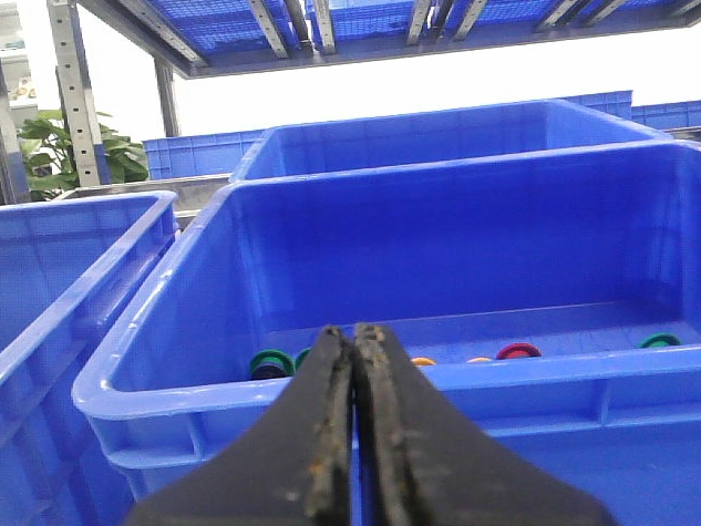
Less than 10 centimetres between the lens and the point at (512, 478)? Yes
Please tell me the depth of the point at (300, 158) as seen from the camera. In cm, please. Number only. 81.3
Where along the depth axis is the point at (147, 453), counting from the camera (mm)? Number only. 224
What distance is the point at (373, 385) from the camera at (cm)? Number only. 9.1
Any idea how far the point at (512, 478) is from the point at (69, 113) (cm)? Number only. 145.7
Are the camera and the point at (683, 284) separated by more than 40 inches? No
